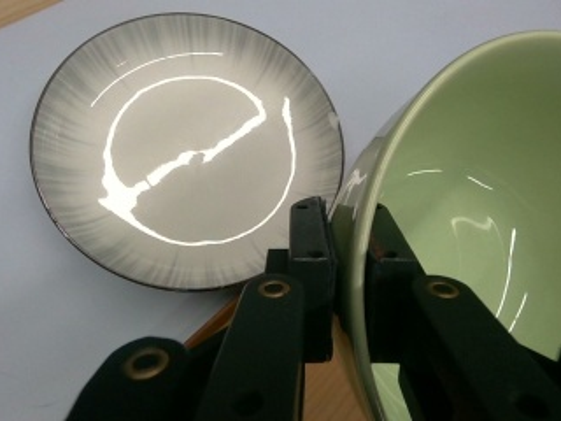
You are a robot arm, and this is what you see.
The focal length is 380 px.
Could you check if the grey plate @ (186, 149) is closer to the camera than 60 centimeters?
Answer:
Yes.
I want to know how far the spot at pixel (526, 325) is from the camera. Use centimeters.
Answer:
17.7
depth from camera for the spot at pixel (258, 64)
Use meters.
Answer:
0.328
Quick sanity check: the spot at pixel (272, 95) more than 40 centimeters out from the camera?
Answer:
No.
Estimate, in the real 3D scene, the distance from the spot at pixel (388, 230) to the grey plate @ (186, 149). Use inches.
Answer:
9.7
